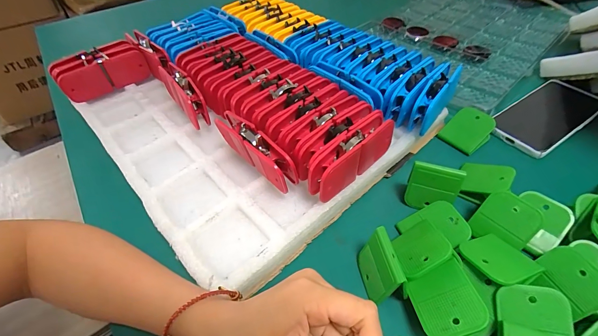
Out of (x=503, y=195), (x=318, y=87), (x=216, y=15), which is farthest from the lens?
(x=216, y=15)

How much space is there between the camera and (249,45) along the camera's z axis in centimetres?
42.6

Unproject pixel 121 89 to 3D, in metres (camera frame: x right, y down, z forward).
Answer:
(-0.264, -0.116, 0.446)

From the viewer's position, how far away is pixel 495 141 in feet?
1.280

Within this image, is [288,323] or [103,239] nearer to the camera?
[288,323]

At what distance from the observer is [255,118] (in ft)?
1.059

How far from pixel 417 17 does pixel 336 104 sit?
47.3 cm

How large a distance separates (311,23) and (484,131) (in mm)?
300

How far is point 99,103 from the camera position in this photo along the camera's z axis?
1.393 ft

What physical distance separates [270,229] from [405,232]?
0.131m

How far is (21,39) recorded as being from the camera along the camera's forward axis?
1.229 m

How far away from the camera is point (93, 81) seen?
0.413 meters

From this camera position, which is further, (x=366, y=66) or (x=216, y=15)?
(x=216, y=15)

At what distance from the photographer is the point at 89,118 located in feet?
1.310

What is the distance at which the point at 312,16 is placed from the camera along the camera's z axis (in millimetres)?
487

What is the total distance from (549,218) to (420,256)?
0.143m

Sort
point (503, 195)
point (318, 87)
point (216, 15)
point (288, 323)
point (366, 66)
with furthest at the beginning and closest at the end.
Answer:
point (216, 15) > point (366, 66) > point (318, 87) > point (503, 195) > point (288, 323)

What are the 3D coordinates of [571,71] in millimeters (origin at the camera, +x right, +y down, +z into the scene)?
(406, -145, 442)

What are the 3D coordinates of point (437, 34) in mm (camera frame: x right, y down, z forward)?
(268, -258, 577)

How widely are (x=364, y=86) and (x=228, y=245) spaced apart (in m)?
0.233

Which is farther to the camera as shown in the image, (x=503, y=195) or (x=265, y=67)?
(x=265, y=67)

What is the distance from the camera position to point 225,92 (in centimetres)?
35.3

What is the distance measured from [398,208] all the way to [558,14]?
62.5 cm
